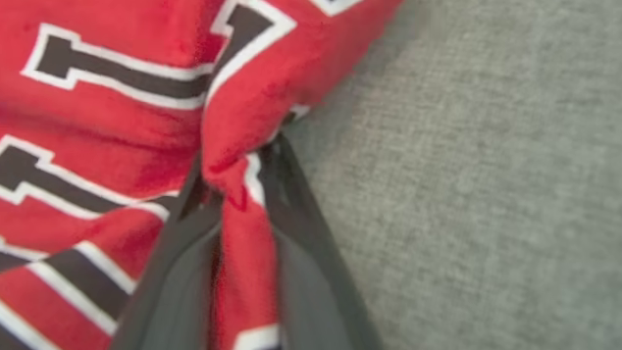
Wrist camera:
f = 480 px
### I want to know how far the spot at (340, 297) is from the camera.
6.8 centimetres

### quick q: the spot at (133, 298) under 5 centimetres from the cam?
no

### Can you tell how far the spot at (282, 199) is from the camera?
8.2 centimetres

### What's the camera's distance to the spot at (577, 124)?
9.1 centimetres

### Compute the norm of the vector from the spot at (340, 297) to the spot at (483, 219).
3.3 centimetres

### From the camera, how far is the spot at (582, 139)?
8.9 centimetres

